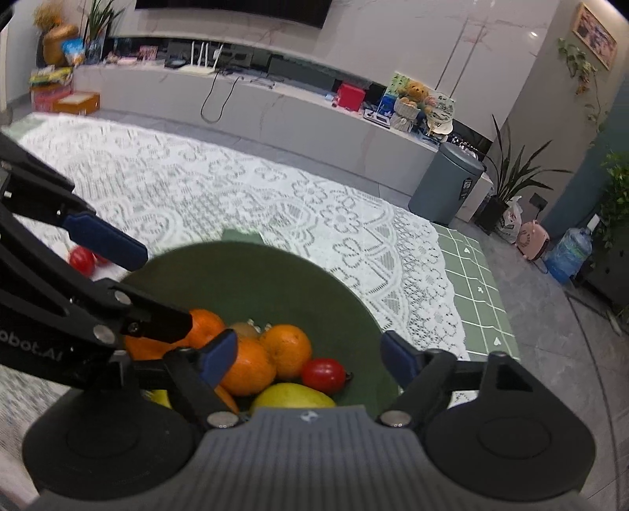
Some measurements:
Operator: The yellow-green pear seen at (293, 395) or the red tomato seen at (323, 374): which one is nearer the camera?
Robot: the yellow-green pear
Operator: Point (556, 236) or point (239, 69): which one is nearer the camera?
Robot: point (239, 69)
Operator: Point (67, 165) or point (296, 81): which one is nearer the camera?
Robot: point (67, 165)
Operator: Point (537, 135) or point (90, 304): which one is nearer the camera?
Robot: point (90, 304)
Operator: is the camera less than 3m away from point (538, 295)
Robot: yep
